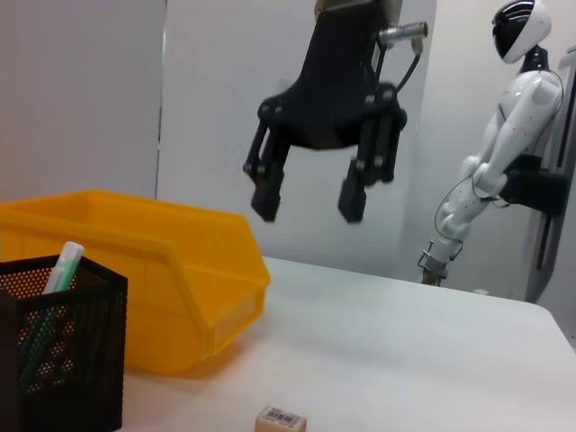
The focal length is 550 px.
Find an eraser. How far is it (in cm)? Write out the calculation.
Pixel: (273, 418)
Endpoints: (256, 418), (305, 418)
Apparent size = 305 − 256 = 49 px
Real size ≈ 3.5 cm
Distance = focal length × real size ÷ apparent size = 550 × 3.5 ÷ 49 = 39.3 cm
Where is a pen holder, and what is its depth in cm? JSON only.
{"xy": [63, 339], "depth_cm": 33.5}
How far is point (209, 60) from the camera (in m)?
0.83
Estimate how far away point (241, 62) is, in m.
0.82
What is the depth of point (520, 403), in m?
0.48
